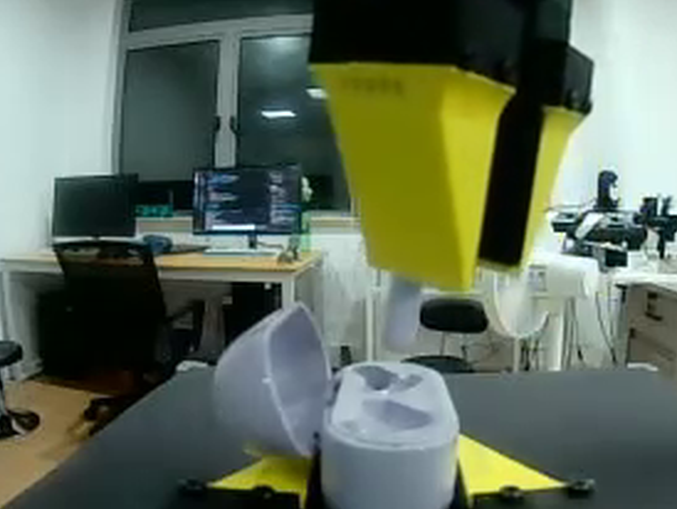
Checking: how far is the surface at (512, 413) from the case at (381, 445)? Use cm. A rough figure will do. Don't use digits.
Fifty-two centimetres.
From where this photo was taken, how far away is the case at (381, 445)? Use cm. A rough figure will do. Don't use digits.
Eight centimetres.
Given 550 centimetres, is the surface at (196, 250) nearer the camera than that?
Yes.
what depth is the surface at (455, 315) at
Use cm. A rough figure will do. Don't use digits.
Two hundred one centimetres.
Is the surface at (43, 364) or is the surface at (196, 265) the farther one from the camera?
The surface at (43, 364).
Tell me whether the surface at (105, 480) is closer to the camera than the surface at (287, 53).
Yes.
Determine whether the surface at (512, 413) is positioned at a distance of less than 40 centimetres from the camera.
No.
